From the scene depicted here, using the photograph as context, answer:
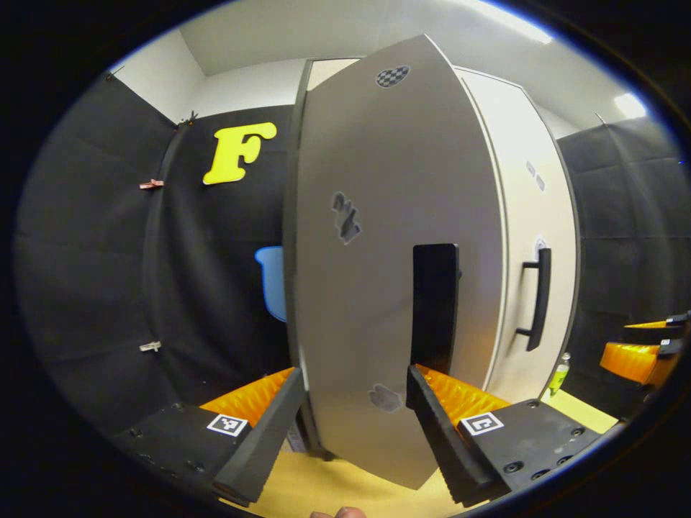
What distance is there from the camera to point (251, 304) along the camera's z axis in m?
0.842

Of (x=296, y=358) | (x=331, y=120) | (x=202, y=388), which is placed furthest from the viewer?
(x=202, y=388)

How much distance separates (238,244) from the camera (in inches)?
33.36

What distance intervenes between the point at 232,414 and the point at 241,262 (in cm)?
85.3

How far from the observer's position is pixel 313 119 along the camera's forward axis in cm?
33.1

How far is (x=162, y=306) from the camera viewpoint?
0.713 m

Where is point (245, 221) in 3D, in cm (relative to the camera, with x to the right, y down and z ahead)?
(-40.5, -17.3, 85.3)

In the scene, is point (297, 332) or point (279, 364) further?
point (279, 364)

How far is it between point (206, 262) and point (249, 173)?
454 millimetres

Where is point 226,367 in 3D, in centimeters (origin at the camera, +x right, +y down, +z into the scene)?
(-52.4, 53.0, 79.9)

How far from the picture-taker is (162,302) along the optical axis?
0.717 metres

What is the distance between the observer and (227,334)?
2.675 ft

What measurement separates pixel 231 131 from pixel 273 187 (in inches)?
17.93

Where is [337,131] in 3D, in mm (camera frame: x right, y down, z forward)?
(-14, -218, 297)

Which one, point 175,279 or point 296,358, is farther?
point 175,279

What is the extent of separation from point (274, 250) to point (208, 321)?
0.443 metres

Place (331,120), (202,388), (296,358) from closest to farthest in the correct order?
(331,120) < (296,358) < (202,388)

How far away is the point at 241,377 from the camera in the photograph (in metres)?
0.810

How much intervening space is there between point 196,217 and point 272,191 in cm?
35.7

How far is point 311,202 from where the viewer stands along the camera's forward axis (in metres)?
0.331

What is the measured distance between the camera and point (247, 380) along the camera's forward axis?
2.664 ft

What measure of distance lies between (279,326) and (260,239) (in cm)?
39.1

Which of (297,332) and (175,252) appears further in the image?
(175,252)
